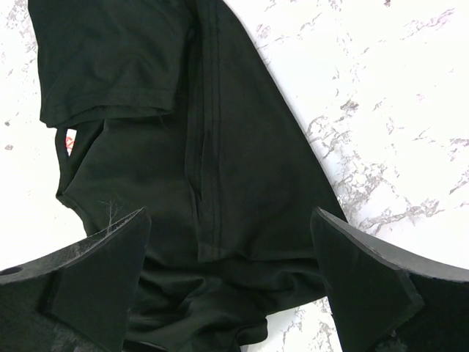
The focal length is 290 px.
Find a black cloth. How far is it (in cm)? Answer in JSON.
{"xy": [189, 135], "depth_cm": 24.7}
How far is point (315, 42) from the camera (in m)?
0.23
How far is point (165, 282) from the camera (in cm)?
22.6
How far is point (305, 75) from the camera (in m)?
0.23
